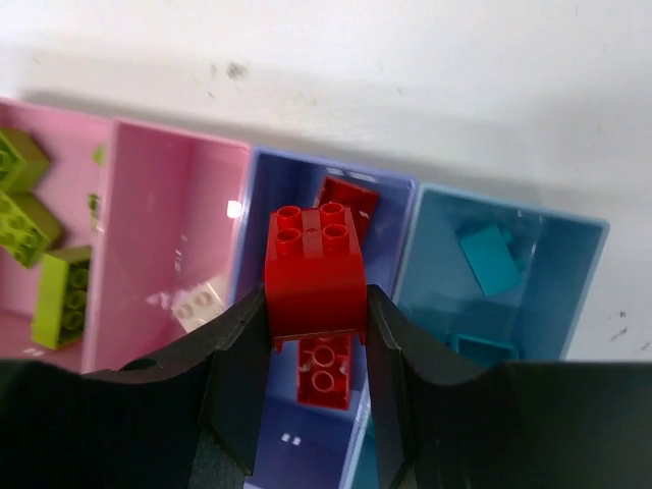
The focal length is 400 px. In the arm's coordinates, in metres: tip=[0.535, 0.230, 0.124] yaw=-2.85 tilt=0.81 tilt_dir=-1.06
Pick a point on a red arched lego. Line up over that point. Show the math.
Red arched lego: pixel (314, 267)
Spot straight below the gripper: (319, 292)
Gap right in the image ≈ 0.002 m
Gap up in the image ≈ 0.012 m
Image right, in the arm's axes = (cos(yaw), sin(yaw)) = (cos(-2.85), sin(-2.85)) = (-0.958, -0.287)
Image up, in the arm's axes = (-sin(yaw), cos(yaw)) = (0.287, -0.958)
Move = gap right × image right + gap up × image up = 0.002 × (-0.958, -0.287) + 0.012 × (0.287, -0.958) = (0.002, -0.012) m
New position = tip + move = (0.535, 0.230) + (0.002, -0.012) = (0.537, 0.218) m
Length of the move = √(0.002² + (-0.012)²) = 0.012 m
Lined up before the move (within 0.02 m)? 0.012 < 0.02, so yes
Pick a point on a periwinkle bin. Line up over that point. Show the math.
Periwinkle bin: pixel (280, 428)
Spot straight below the gripper: (319, 292)
Gap right in the image ≈ -0.048 m
Gap up in the image ≈ -0.104 m
Image right, in the arm's axes = (cos(yaw), sin(yaw)) = (cos(-2.85), sin(-2.85)) = (-0.958, -0.287)
Image up, in the arm's axes = (-sin(yaw), cos(yaw)) = (0.287, -0.958)
Move = gap right × image right + gap up × image up = -0.048 × (-0.958, -0.287) + (-0.104) × (0.287, -0.958) = (0.016, 0.113) m
New position = tip + move = (0.535, 0.230) + (0.016, 0.113) = (0.551, 0.343) m
Length of the move = √(0.016² + 0.113²) = 0.114 m
Lined up before the move (within 0.02 m)? 0.114 ≥ 0.02, so no
